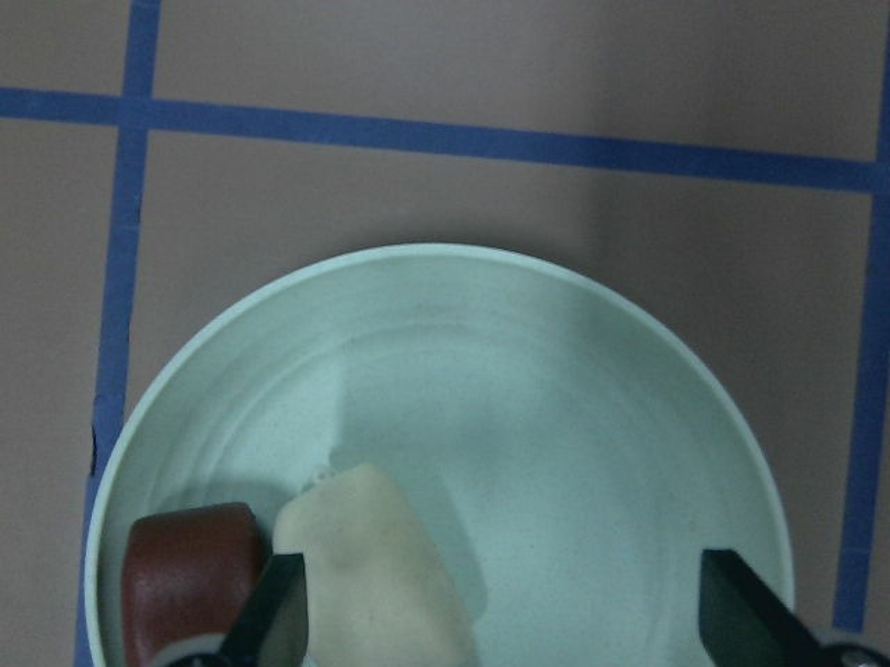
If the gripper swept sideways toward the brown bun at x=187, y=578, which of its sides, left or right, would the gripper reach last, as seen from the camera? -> left
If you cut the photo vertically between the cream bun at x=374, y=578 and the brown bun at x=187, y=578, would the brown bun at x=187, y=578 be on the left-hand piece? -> yes
